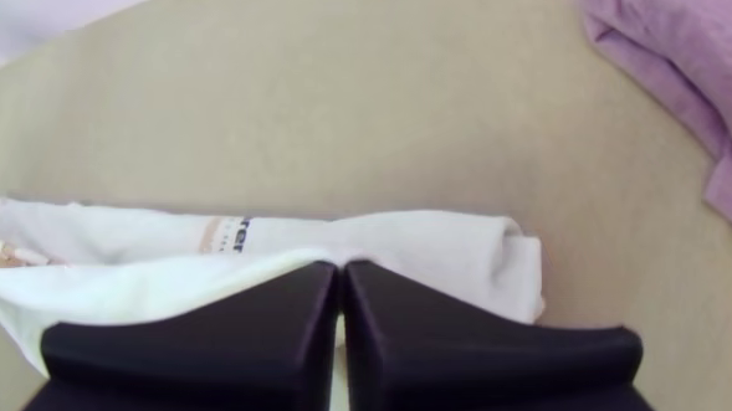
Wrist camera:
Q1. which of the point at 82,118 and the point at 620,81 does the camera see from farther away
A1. the point at 82,118

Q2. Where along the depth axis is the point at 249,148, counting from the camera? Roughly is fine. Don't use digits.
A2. twenty-nine centimetres

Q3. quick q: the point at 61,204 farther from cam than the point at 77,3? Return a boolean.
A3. false

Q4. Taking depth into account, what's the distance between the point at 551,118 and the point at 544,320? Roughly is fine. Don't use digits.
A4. eleven centimetres

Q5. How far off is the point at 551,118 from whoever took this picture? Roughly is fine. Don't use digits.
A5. twenty-two centimetres

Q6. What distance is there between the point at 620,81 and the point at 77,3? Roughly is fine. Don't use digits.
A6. sixty-five centimetres

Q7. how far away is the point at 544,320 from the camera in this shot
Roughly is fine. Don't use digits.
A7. twenty-one centimetres

